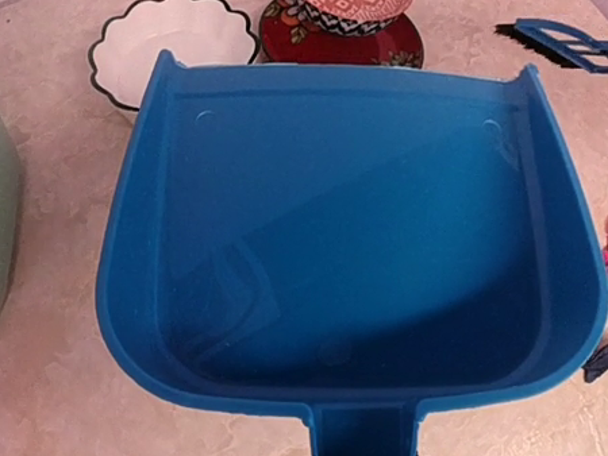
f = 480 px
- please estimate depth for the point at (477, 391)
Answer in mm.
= 86
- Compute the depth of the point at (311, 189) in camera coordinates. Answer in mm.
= 129
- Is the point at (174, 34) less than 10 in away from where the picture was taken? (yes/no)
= No
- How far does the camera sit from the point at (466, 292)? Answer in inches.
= 4.5
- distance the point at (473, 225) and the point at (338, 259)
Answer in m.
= 0.038
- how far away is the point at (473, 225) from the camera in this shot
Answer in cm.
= 12.3
